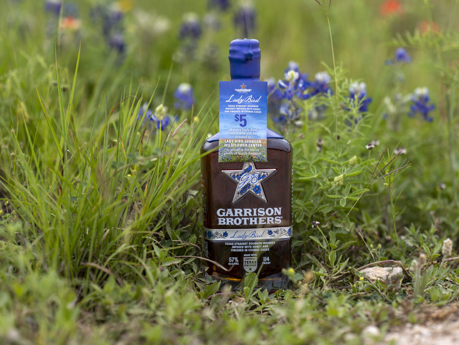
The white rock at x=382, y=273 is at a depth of 648 millimetres.
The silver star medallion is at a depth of 632 millimetres.
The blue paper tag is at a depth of 634 millimetres.
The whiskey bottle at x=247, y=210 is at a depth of 635 millimetres.
